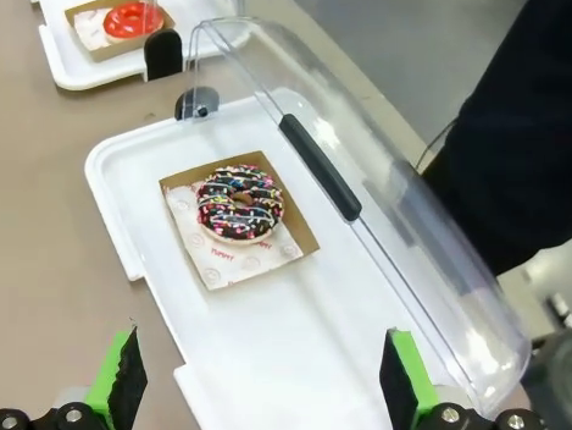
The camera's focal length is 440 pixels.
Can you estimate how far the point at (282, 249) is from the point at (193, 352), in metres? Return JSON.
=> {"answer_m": 0.147}
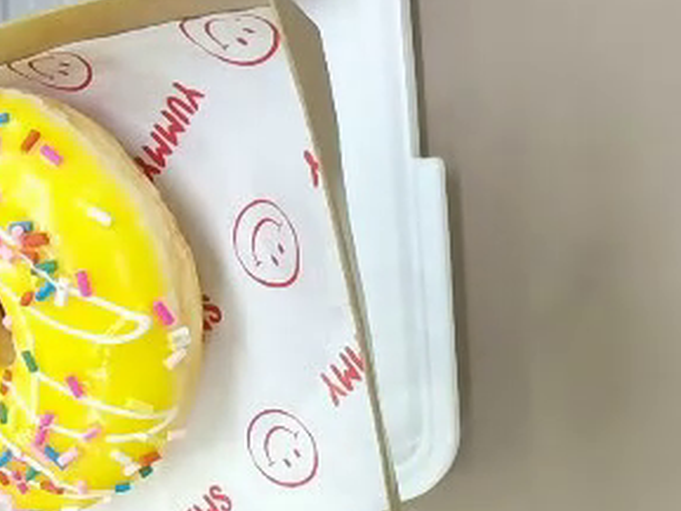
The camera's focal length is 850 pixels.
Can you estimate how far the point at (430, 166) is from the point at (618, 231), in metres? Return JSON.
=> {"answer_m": 0.096}
